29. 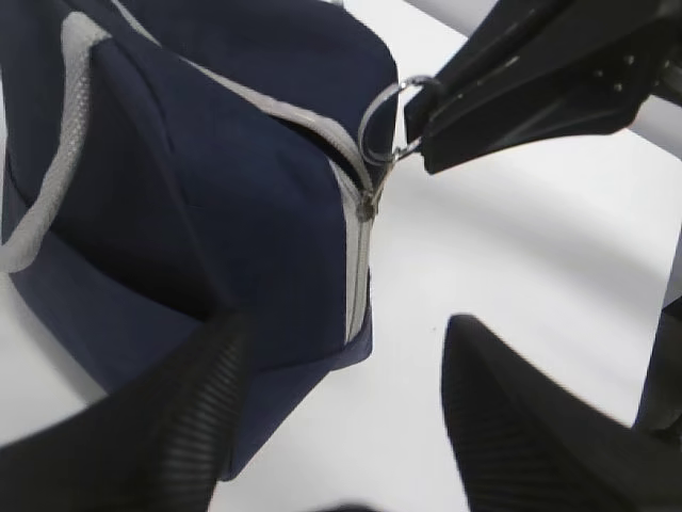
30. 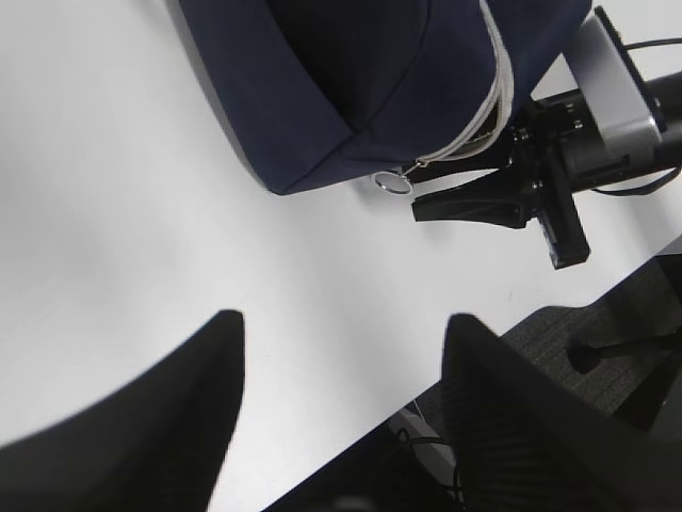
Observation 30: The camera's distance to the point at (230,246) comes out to 356 mm.
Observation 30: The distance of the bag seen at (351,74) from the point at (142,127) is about 170 mm.
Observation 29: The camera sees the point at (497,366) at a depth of 93 mm.
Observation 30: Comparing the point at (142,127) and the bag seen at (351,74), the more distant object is the point at (142,127).
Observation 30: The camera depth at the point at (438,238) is 414 mm.
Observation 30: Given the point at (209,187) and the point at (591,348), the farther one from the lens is the point at (591,348).
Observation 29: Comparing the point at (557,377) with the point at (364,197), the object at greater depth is the point at (557,377).
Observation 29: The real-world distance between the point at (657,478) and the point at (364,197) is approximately 142 mm.
